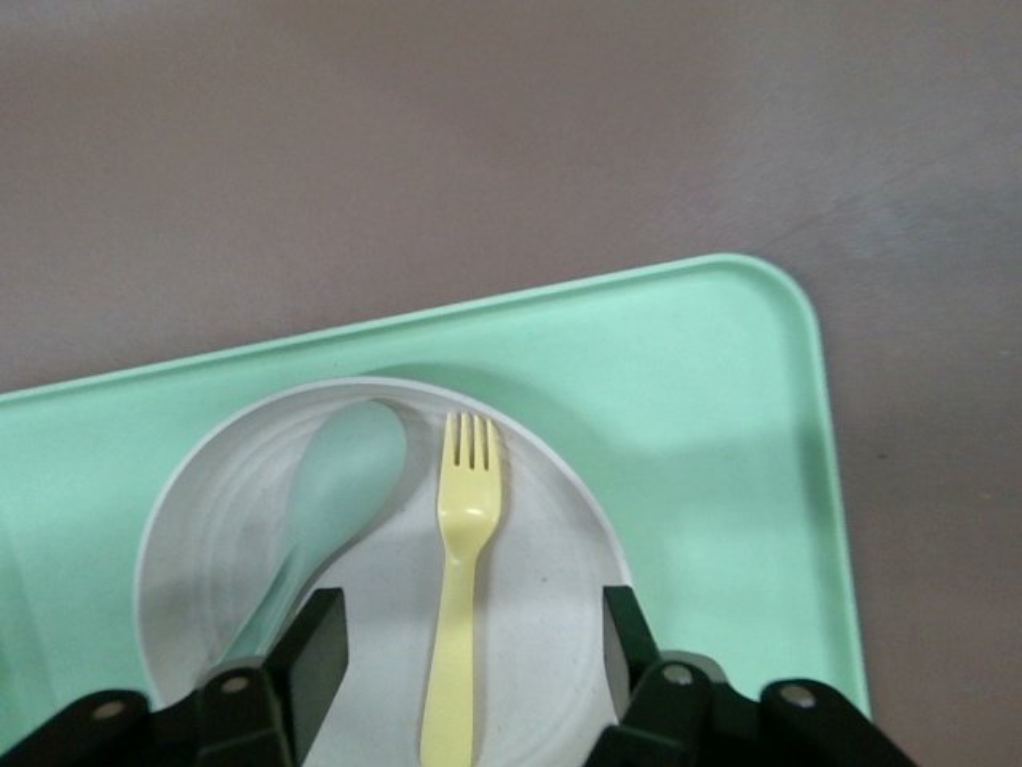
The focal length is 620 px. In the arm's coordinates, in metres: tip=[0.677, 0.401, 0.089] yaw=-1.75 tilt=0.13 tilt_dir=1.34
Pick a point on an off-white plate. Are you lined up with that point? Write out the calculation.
Off-white plate: at (551, 615)
Where the gripper would land: (512, 510)
Error right in the image ≈ 0.016 m
Error up in the image ≈ -0.045 m
Image right, in the arm's axes = (cos(yaw), sin(yaw)) = (cos(-1.75), sin(-1.75)) = (-0.178, -0.984)
Image up, in the arm's axes = (-sin(yaw), cos(yaw)) = (0.984, -0.178)
Move = error right × image right + error up × image up = 0.016 × (-0.178, -0.984) + (-0.045) × (0.984, -0.178) = (-0.047, -0.008) m
Target = tip + move = (0.677, 0.401) + (-0.047, -0.008) = (0.630, 0.393) m
Distance to move = √((-0.047)² + (-0.008)²) = 0.048 m
Lined up (within 0.02 m)? 0.048 ≥ 0.02, so no
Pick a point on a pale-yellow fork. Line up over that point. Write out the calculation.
Pale-yellow fork: at (465, 560)
Where the gripper would land: (512, 510)
Error right in the image ≈ -0.018 m
Error up in the image ≈ -0.019 m
Image right, in the arm's axes = (cos(yaw), sin(yaw)) = (cos(-1.75), sin(-1.75)) = (-0.178, -0.984)
Image up, in the arm's axes = (-sin(yaw), cos(yaw)) = (0.984, -0.178)
Move = error right × image right + error up × image up = -0.018 × (-0.178, -0.984) + (-0.019) × (0.984, -0.178) = (-0.015, 0.021) m
Target = tip + move = (0.677, 0.401) + (-0.015, 0.021) = (0.662, 0.422) m
Distance to move = √((-0.015)² + 0.021²) = 0.026 m
Lined up already (within 0.02 m)? 0.026 ≥ 0.02, so no
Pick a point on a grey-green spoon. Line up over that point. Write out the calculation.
Grey-green spoon: at (328, 496)
Where the gripper would land: (512, 510)
Error right in the image ≈ -0.065 m
Error up in the image ≈ 0.012 m
Image right, in the arm's axes = (cos(yaw), sin(yaw)) = (cos(-1.75), sin(-1.75)) = (-0.178, -0.984)
Image up, in the arm's axes = (-sin(yaw), cos(yaw)) = (0.984, -0.178)
Move = error right × image right + error up × image up = -0.065 × (-0.178, -0.984) + 0.012 × (0.984, -0.178) = (0.023, 0.062) m
Target = tip + move = (0.677, 0.401) + (0.023, 0.062) = (0.700, 0.463) m
Distance to move = √(0.023² + 0.062²) = 0.066 m
Lined up already (within 0.02 m)? 0.066 ≥ 0.02, so no
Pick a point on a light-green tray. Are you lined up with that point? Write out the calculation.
Light-green tray: at (703, 416)
Where the gripper would land: (512, 510)
Error right in the image ≈ 0.075 m
Error up in the image ≈ 0.039 m
Image right, in the arm's axes = (cos(yaw), sin(yaw)) = (cos(-1.75), sin(-1.75)) = (-0.178, -0.984)
Image up, in the arm's axes = (-sin(yaw), cos(yaw)) = (0.984, -0.178)
Move = error right × image right + error up × image up = 0.075 × (-0.178, -0.984) + 0.039 × (0.984, -0.178) = (0.025, -0.081) m
Target = tip + move = (0.677, 0.401) + (0.025, -0.081) = (0.702, 0.320) m
Distance to move = √(0.025² + (-0.081)²) = 0.085 m
Lined up (within 0.02 m)? 0.085 ≥ 0.02, so no
